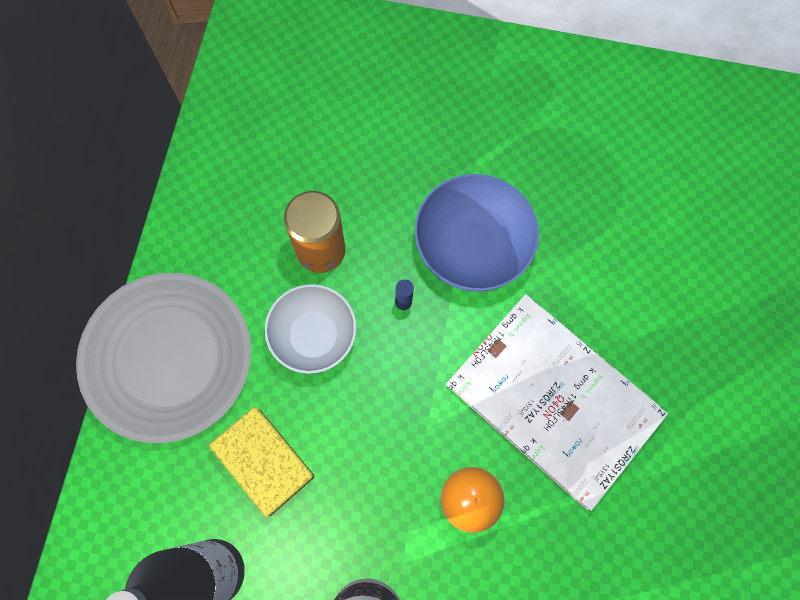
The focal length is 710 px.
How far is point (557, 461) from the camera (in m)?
0.869
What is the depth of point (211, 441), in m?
0.883
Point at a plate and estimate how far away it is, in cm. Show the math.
Location: (163, 358)
Opposite edges: (77, 358), (250, 358)
Size in the image = 250 - 77 = 173 px
Physical size ~ 21.4 cm
Distance = focal length * physical size / size in the image = 710 * 21.4 / 173 = 87.8 cm
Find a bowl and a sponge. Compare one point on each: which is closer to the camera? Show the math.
Bowl: pixel (476, 232), depth ~ 95.9 cm
Sponge: pixel (261, 461), depth ~ 84.9 cm
Depths: 84.9 < 95.9
Closer: sponge
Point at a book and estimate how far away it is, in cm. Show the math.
Location: (557, 401)
Opposite edges: (486, 338), (628, 462)
Size in the image = sqrt((628 - 486)**2 + (462 - 338)**2) = 189 px
Physical size ~ 22.7 cm
Distance = focal length * physical size / size in the image = 710 * 22.7 / 189 = 85.3 cm
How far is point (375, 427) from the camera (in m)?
0.891
